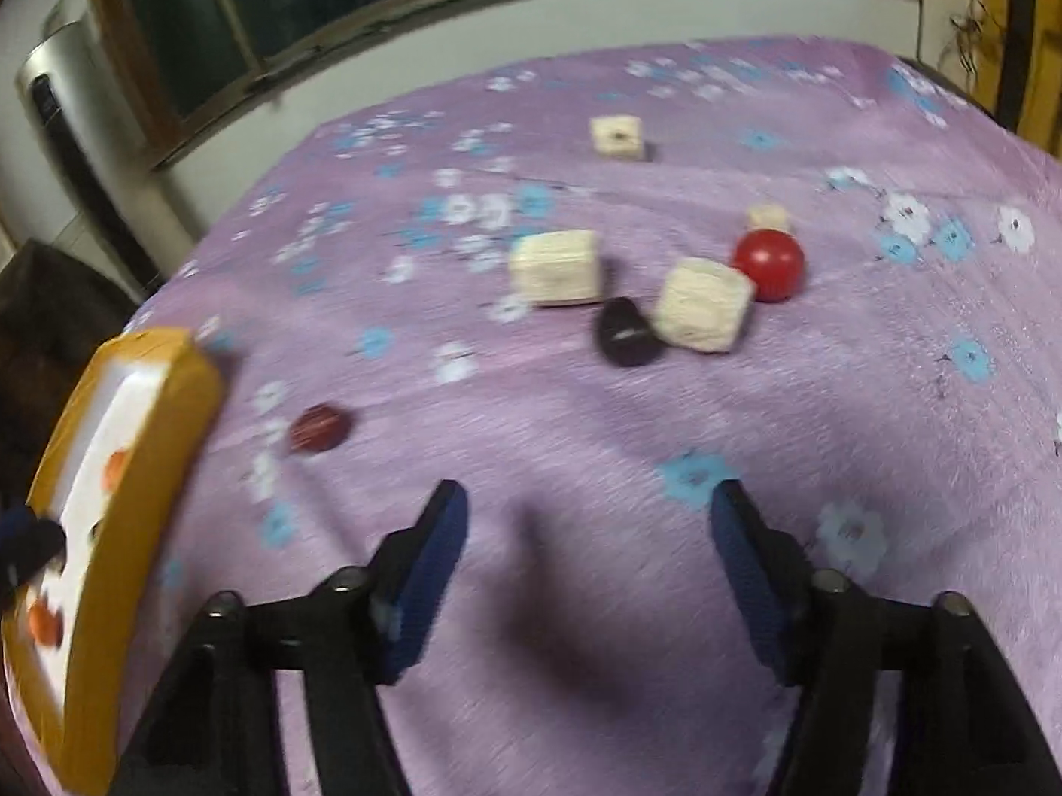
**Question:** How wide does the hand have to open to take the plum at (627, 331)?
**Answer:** 0.8 inches

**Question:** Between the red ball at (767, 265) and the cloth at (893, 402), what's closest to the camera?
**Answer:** the cloth

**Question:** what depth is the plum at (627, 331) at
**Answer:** 6.1 inches

